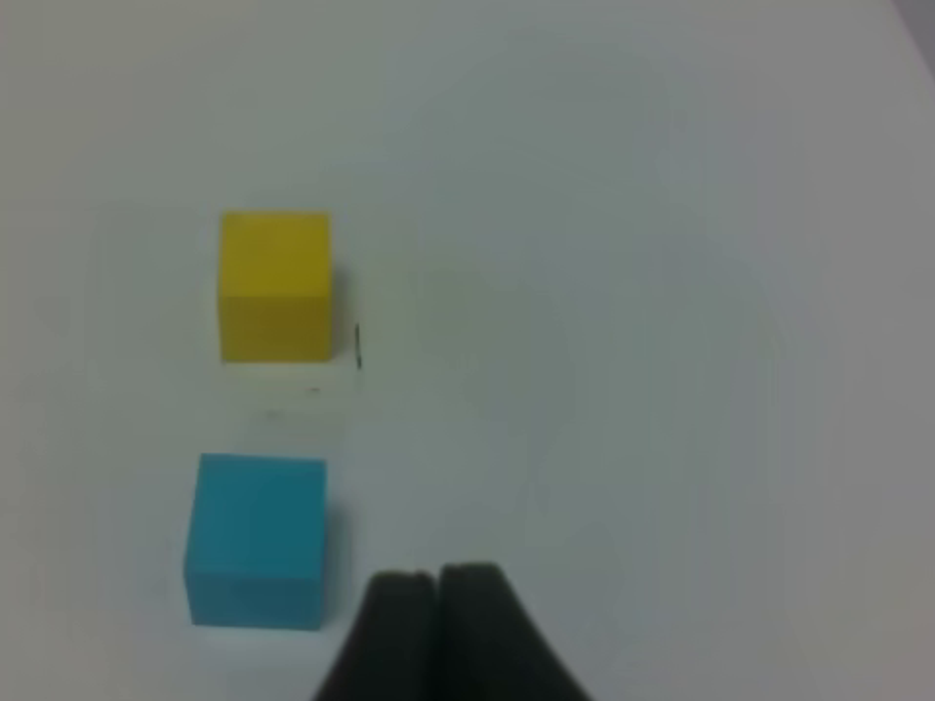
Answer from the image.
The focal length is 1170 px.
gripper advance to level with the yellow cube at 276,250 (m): 0.301
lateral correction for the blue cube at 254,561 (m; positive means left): +0.040
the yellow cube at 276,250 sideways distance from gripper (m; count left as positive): +0.040
